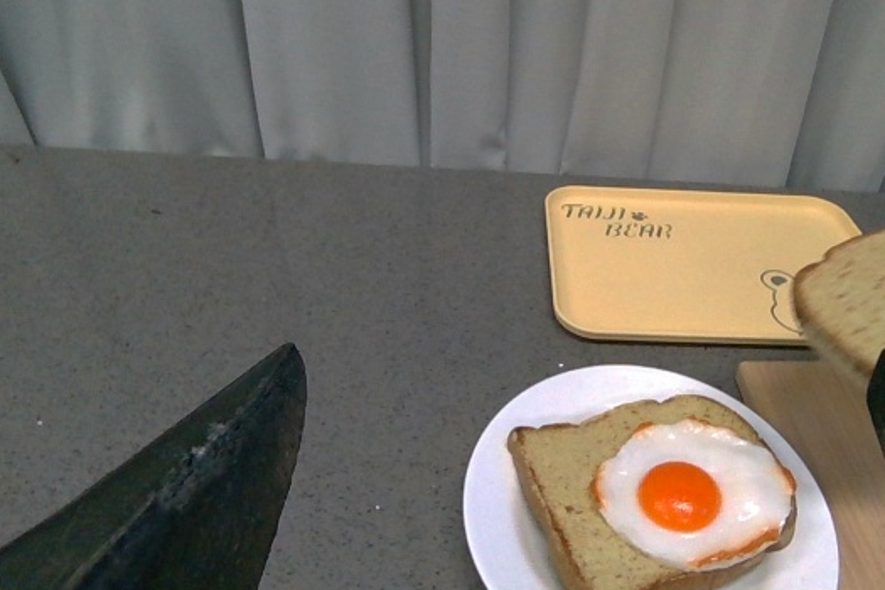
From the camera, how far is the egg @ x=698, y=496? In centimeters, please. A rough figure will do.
33 centimeters
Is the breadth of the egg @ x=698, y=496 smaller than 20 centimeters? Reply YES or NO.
YES
